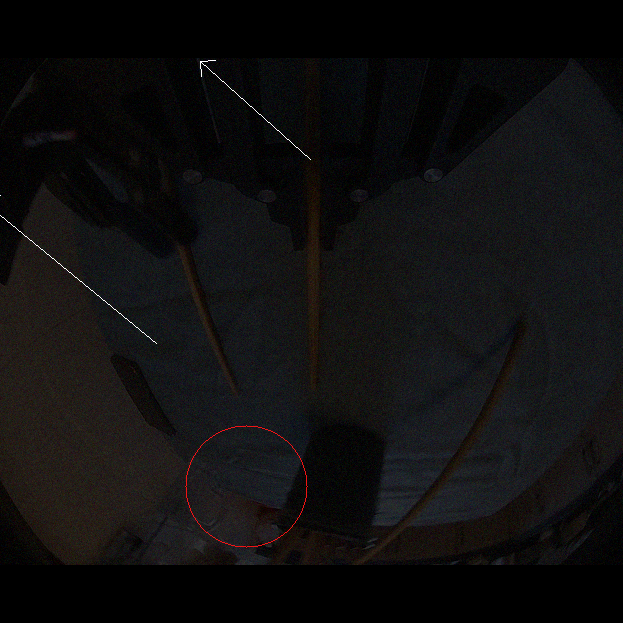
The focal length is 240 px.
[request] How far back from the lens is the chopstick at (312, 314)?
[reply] 5.8 inches
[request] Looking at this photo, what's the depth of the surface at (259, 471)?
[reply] 11.4 inches
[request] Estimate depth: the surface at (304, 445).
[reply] 8.7 inches
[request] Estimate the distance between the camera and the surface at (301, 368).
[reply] 6.8 inches
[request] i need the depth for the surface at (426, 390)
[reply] 6.0 inches
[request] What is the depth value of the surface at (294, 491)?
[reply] 5.6 inches
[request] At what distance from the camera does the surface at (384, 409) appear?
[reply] 6.7 inches
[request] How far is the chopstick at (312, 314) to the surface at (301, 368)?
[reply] 1.9 inches
